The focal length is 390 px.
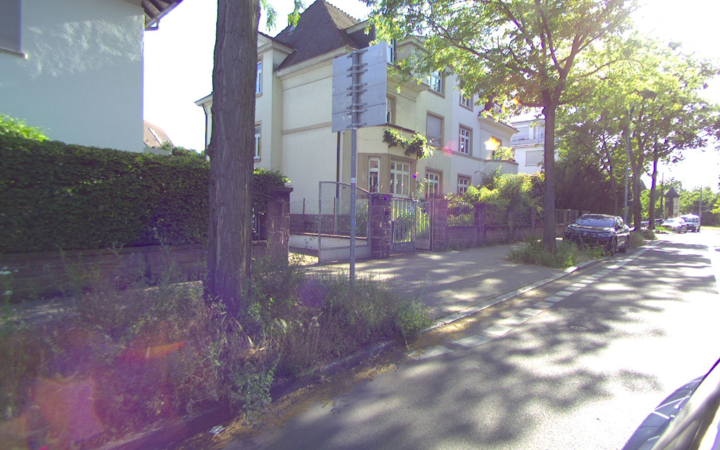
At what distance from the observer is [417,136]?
19071mm

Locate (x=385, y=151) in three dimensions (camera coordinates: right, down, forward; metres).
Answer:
(1.13, -3.18, 17.55)

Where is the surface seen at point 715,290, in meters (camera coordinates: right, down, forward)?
(7.37, 1.29, 8.33)

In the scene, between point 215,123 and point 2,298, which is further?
point 2,298

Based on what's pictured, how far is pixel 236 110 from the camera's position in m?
3.82

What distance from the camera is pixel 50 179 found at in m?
5.32

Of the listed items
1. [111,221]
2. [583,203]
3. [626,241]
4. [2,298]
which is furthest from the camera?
[583,203]

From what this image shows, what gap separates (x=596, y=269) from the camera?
11.3 m

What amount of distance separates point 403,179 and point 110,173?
52.0ft

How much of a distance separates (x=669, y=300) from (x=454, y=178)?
18.3 meters

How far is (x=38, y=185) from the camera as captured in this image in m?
5.20

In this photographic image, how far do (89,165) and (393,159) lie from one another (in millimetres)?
13878

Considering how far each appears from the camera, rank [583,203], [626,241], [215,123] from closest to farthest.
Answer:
[215,123] < [626,241] < [583,203]

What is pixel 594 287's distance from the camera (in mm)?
8411

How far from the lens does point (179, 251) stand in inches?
119

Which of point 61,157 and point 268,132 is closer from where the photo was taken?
point 61,157

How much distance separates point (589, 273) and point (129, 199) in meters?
10.8

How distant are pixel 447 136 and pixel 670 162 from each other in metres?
30.7

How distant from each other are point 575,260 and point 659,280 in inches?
98.7

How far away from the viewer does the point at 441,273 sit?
900 cm

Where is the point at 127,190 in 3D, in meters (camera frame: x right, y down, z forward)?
(-3.74, -0.54, 6.20)

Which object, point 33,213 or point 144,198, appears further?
point 144,198

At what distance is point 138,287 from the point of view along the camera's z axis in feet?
20.1
